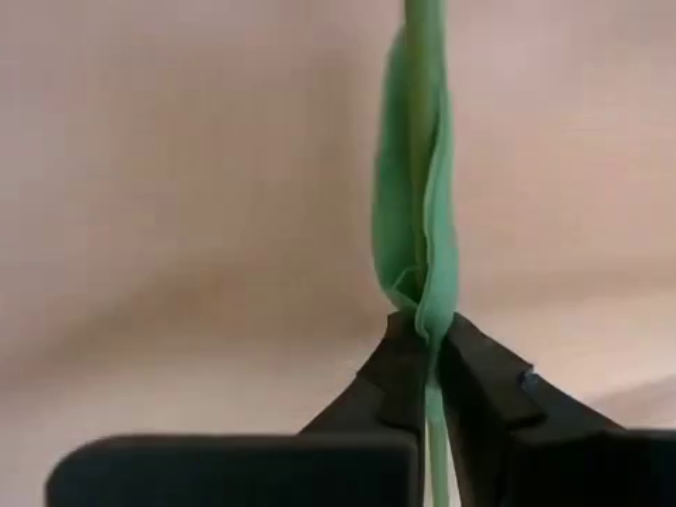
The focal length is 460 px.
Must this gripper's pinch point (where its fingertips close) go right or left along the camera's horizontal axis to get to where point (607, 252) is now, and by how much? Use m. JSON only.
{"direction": "right", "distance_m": 0.058}

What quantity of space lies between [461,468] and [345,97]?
0.07 m

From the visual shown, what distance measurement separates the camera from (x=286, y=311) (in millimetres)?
110

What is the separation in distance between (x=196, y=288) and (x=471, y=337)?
60 millimetres

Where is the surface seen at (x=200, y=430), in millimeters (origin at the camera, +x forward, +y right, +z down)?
(117, -34, 44)

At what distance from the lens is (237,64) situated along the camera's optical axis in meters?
0.09

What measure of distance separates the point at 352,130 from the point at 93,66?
0.161 ft

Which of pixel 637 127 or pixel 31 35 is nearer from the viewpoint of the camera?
pixel 31 35

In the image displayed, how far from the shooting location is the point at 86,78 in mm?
86

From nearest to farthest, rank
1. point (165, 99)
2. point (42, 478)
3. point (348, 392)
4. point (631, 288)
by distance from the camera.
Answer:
point (348, 392) → point (165, 99) → point (42, 478) → point (631, 288)

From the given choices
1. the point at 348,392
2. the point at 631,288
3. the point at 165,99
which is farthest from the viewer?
the point at 631,288

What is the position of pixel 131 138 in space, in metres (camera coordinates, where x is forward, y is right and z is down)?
(0.091, -0.039, -0.022)

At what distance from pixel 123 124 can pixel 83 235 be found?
0.02m

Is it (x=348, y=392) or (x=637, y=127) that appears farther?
(x=637, y=127)

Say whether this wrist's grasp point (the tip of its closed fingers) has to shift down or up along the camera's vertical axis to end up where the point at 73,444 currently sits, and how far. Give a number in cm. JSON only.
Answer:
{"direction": "down", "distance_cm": 2.4}

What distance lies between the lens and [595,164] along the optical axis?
115 millimetres

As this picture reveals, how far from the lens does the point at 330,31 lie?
9.2 centimetres

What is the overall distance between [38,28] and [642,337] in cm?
17.6

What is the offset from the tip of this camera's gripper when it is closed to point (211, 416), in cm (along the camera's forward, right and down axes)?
(0.9, -5.2, 2.0)

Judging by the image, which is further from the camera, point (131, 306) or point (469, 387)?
point (131, 306)

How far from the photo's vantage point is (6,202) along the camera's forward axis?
0.298 ft

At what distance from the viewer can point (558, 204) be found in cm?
11.7

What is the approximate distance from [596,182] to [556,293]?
0.108 ft

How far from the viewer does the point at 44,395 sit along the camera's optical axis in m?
0.11

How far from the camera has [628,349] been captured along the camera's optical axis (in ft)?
0.47

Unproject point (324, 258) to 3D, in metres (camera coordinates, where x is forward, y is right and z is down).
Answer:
(0.108, -0.003, 0.001)

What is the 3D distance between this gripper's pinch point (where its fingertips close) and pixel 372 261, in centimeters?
2.2
